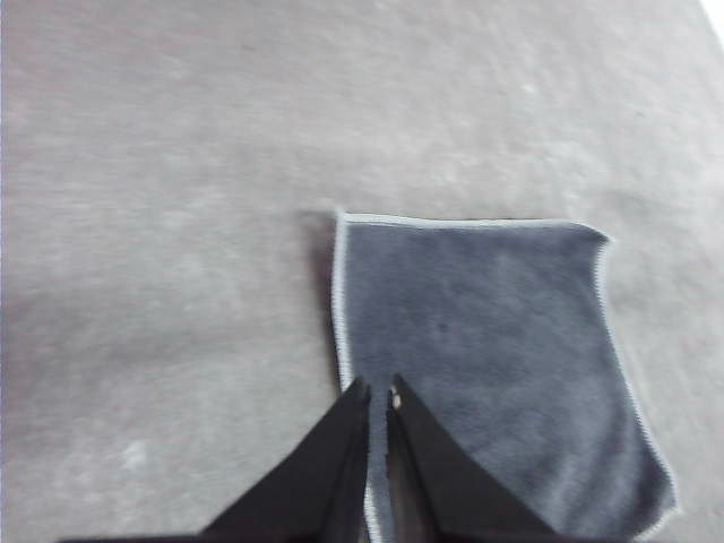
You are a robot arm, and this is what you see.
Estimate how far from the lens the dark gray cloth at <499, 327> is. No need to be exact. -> 34 cm.
